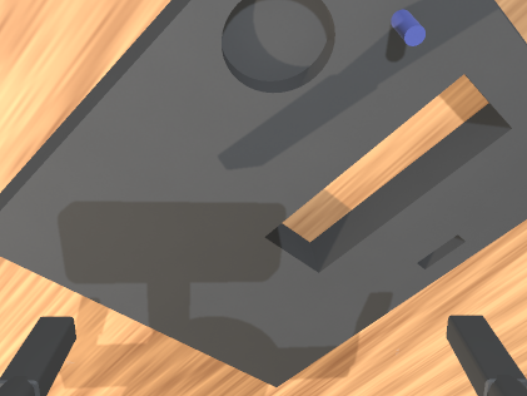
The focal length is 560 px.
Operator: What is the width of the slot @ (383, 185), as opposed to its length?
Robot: 0.030 metres.
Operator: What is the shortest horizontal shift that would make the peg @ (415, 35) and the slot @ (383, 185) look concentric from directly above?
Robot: 0.060 metres.
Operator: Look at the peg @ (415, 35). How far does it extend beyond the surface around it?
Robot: 0.011 metres.
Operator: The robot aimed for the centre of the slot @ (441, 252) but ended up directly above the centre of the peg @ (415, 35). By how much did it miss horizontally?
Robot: 0.100 metres.
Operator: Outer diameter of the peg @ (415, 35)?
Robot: 0.006 metres.
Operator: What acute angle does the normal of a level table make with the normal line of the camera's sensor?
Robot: 40°.
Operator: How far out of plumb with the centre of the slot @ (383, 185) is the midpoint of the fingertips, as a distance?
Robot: 0.049 metres.
